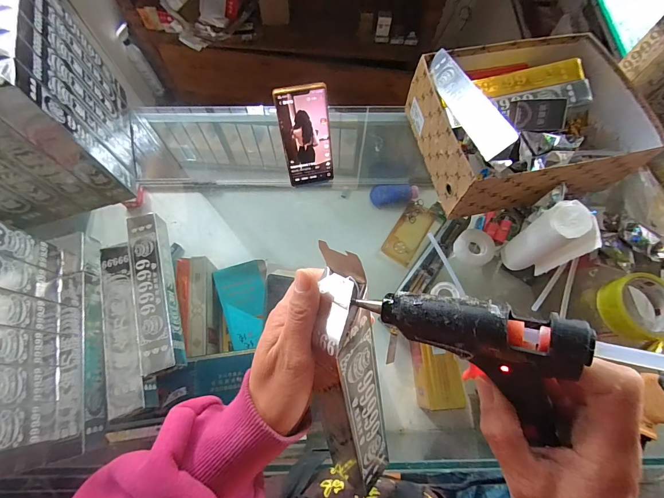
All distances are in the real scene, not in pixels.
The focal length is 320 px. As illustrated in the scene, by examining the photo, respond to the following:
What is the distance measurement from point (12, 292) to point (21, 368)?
0.086m

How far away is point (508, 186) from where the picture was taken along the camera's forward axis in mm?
450

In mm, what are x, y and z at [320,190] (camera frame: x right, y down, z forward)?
(-29, -143, 785)

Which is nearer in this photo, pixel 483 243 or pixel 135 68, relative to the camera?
pixel 483 243

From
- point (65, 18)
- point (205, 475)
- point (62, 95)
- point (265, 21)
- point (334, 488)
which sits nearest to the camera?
point (205, 475)

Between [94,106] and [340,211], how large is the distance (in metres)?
0.500

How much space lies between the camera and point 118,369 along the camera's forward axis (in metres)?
0.398

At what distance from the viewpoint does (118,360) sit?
15.90 inches

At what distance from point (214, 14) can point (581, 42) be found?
1.194m

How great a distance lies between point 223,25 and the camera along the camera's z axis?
119.1 centimetres

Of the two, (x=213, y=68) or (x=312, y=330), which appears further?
(x=213, y=68)

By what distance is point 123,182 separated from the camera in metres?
0.501

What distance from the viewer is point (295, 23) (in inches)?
49.30

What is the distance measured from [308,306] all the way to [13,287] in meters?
0.391

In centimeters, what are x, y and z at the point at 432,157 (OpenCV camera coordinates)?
(16.4, -15.0, 52.2)

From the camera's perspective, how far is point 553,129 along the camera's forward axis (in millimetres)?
441

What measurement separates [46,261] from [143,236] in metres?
0.117

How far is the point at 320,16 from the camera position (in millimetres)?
1263

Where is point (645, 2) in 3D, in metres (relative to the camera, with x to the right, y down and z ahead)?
(0.831, -0.652, 0.846)

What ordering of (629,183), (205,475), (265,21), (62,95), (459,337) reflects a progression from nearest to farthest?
1. (459,337)
2. (205,475)
3. (62,95)
4. (629,183)
5. (265,21)

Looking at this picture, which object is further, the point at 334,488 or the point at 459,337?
the point at 334,488

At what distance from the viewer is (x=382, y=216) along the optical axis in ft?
2.557

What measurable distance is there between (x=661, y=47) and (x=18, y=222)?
39.20 inches
